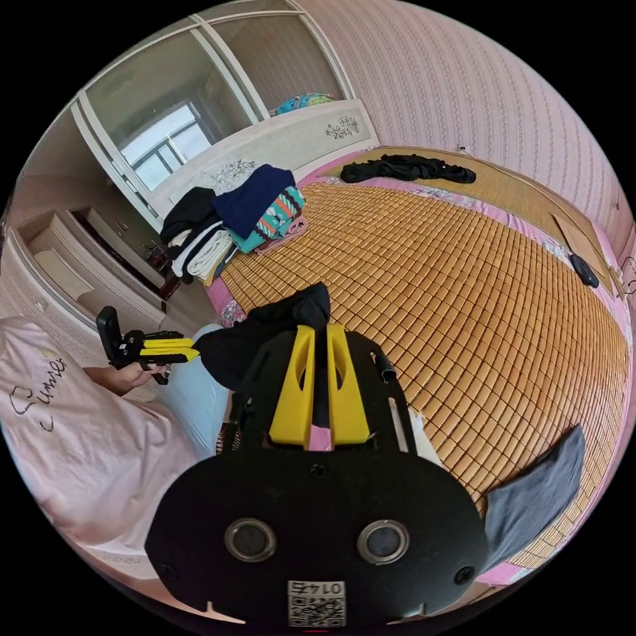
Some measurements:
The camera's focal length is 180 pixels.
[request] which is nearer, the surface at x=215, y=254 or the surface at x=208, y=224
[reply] the surface at x=208, y=224
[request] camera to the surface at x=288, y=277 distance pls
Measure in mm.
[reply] 556 mm
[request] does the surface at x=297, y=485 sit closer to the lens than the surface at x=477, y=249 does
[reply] yep
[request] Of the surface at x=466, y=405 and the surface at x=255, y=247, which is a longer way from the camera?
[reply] the surface at x=255, y=247
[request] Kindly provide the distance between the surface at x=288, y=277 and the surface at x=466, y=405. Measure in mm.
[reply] 549 mm
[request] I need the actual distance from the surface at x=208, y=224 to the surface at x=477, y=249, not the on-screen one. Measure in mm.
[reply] 927 mm
